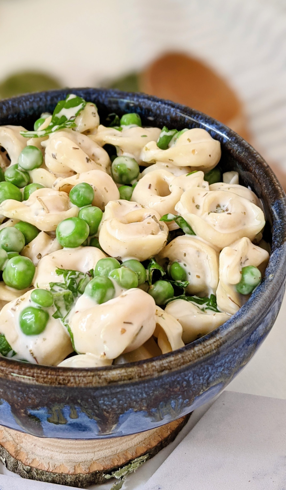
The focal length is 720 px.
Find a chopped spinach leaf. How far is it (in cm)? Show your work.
Position in the image: (60, 116)
Edges: (25, 137), (83, 99)
Span in pixels = √((83 − 25)² + (137 − 99)²) = 69 px
Physical span ≈ 2.3 cm
Depth = focal length × physical span ÷ span in pixels = 720 × 2.3 ÷ 69 = 24.0 cm
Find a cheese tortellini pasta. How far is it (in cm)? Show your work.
Position in the image: (220, 216)
Edges: (176, 205), (262, 227)
Span in pixels = √((262 − 176)² + (227 − 205)²) = 89 px
Physical span ≈ 2.6 cm
Depth = focal length × physical span ÷ span in pixels = 720 × 2.6 ÷ 89 = 21.0 cm
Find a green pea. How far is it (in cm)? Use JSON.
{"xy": [72, 232], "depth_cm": 20.1}
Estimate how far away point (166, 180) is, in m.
0.23
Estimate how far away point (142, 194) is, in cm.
21.8
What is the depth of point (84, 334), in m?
0.18
